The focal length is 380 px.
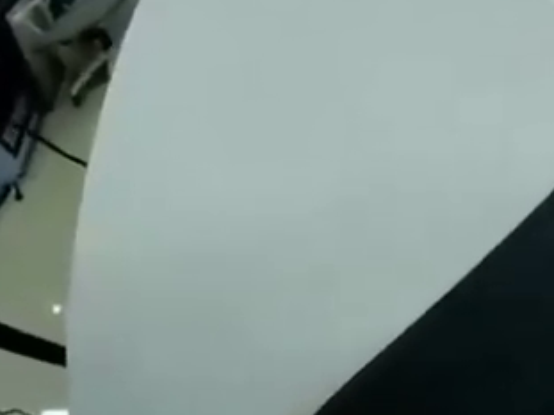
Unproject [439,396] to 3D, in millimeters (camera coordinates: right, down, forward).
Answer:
(62, 70, 121)

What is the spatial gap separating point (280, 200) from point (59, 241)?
1.401 meters

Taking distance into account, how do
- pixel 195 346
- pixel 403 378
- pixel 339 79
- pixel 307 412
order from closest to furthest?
pixel 403 378
pixel 307 412
pixel 195 346
pixel 339 79

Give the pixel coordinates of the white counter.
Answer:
(301, 114)

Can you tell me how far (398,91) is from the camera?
0.792ft

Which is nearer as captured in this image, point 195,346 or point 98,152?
point 195,346

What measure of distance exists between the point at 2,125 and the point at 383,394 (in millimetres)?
2032

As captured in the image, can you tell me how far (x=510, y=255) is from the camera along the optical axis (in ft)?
0.476

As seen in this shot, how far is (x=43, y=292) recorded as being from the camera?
120.5 cm

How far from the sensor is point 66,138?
1.664 meters

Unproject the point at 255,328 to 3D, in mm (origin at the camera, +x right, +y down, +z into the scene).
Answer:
(-11, 59, 178)

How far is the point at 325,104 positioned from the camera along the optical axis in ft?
0.817

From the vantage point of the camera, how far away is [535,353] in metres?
0.119

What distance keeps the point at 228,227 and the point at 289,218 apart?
0.115 feet

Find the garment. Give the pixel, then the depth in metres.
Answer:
(551,328), 0.122 metres

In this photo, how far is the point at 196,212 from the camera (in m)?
0.225

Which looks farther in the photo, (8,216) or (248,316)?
(8,216)

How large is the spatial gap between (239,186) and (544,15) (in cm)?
34.4

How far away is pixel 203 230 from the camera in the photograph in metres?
0.217
